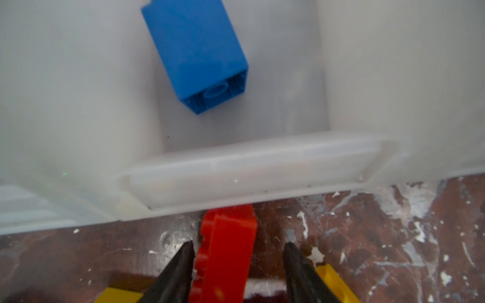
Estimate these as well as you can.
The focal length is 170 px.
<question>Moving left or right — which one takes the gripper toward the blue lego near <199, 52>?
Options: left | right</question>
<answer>left</answer>
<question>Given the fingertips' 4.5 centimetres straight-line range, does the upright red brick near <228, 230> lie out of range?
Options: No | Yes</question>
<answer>No</answer>
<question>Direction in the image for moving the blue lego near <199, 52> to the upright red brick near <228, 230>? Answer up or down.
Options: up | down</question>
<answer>down</answer>
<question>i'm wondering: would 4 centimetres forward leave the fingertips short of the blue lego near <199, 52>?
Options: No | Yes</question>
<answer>No</answer>
